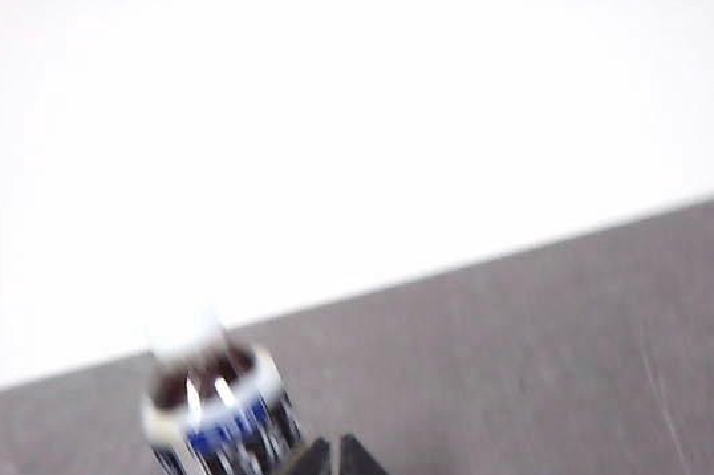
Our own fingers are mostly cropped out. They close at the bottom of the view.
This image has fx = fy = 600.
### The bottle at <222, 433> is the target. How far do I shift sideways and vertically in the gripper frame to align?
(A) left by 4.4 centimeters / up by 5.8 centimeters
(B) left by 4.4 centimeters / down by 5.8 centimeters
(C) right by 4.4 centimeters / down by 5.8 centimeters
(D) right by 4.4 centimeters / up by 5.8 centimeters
B

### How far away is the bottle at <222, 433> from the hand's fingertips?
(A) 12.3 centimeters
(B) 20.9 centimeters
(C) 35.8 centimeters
A

